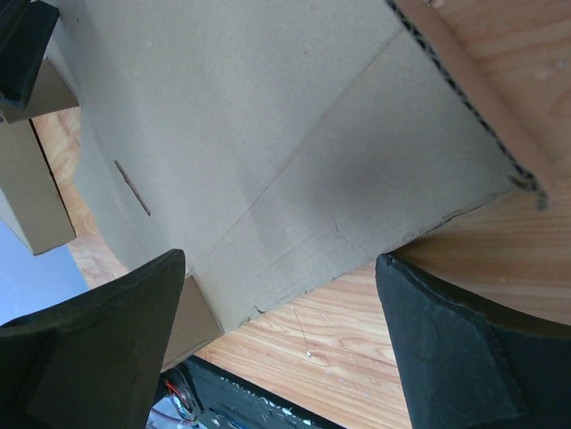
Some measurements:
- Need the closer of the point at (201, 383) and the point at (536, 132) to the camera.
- The point at (536, 132)
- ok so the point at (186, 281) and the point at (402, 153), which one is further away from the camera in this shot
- The point at (186, 281)
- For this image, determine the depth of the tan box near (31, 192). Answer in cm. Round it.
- 48 centimeters
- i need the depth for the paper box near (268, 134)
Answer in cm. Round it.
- 17 centimeters
